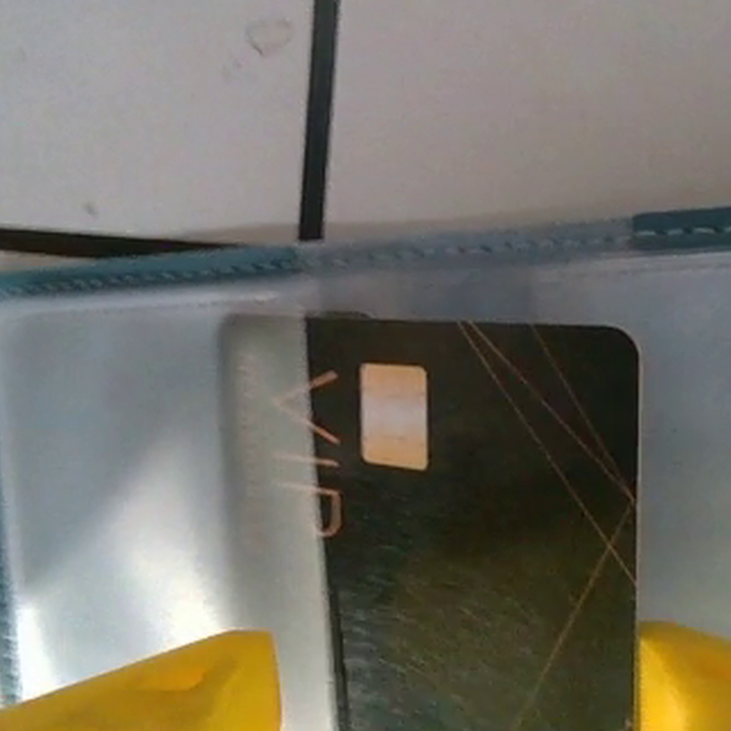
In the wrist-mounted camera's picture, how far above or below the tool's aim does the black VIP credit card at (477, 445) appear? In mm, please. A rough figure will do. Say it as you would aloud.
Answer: Fifteen millimetres up
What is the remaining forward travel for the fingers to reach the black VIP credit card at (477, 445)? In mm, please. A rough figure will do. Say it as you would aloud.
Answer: Twenty-one millimetres
